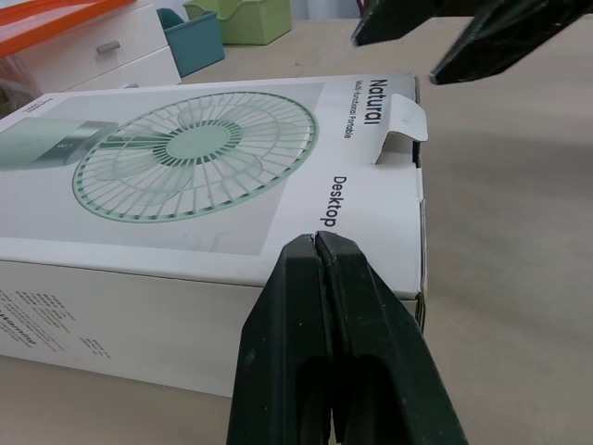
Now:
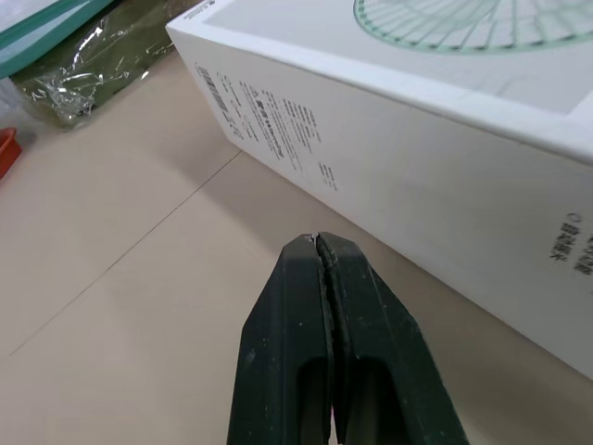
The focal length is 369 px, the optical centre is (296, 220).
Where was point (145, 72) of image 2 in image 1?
out of view
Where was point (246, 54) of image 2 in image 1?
out of view
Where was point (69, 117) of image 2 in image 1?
out of view
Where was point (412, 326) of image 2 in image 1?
on the gripper
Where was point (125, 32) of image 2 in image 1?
out of view
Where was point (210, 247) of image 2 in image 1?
out of view
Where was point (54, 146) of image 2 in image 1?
out of view
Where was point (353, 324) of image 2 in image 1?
on the gripper
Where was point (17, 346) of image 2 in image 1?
out of view
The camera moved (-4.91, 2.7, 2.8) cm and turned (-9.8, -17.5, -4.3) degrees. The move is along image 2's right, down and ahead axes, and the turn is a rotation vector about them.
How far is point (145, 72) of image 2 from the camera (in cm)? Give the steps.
In image 1: out of view, so can't triangulate
Depth ≈ 40.2 cm
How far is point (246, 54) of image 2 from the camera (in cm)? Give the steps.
In image 1: out of view, so can't triangulate
Depth ≈ 13.9 cm
